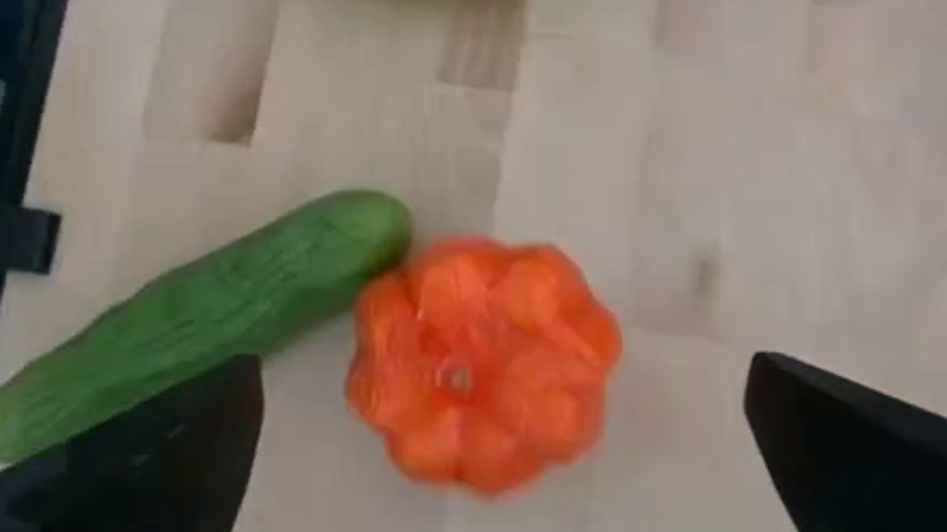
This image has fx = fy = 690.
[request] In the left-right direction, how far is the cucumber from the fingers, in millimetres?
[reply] Left 88 mm
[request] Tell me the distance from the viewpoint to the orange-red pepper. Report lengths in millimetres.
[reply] About 177 mm
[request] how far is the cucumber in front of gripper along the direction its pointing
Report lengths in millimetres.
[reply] About 101 mm
